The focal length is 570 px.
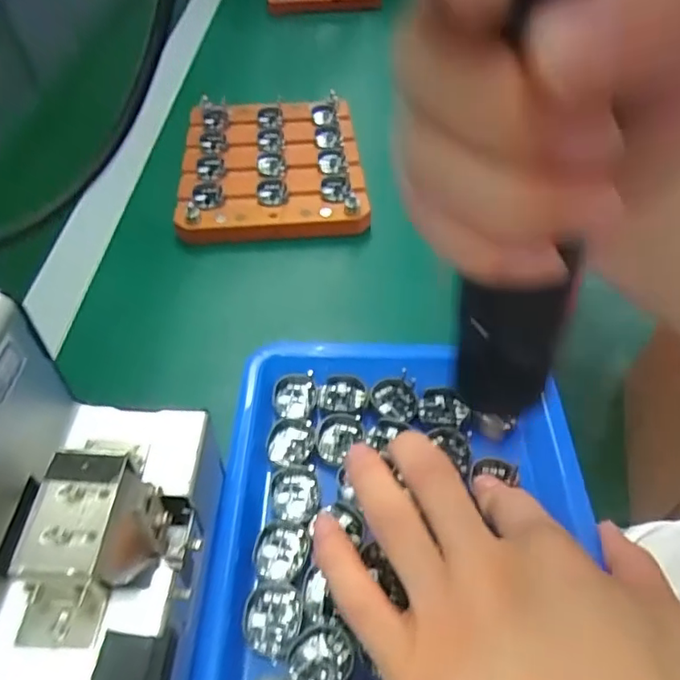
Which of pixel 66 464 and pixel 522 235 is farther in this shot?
pixel 66 464

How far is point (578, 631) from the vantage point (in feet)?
0.60

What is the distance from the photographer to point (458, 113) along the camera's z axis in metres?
0.13

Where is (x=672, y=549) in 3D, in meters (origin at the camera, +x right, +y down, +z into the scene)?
(0.224, 0.141, 0.387)

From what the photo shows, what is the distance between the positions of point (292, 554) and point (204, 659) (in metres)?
0.06

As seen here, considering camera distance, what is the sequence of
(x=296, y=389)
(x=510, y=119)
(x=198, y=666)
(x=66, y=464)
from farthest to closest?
1. (x=296, y=389)
2. (x=198, y=666)
3. (x=66, y=464)
4. (x=510, y=119)

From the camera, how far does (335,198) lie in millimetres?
450

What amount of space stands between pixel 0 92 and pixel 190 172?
1661 millimetres

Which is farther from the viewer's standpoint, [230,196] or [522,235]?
[230,196]

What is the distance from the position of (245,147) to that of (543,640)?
17.26 inches

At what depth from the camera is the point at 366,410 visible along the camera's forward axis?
0.32 meters

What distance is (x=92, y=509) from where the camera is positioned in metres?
0.19

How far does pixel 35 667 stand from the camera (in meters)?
0.18

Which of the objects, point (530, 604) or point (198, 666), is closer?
point (530, 604)

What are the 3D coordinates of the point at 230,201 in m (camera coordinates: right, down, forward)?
(-0.086, -0.109, 0.450)

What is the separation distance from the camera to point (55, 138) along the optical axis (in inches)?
38.85

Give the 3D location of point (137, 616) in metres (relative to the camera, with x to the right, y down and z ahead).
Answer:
(-0.066, 0.090, 0.187)

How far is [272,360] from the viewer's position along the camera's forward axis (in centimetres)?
33.1

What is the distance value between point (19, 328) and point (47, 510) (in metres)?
0.06

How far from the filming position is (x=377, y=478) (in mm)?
235

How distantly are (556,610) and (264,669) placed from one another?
12.3 centimetres

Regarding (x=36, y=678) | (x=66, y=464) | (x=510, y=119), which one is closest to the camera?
(x=510, y=119)

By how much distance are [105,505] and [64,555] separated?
0.02 m
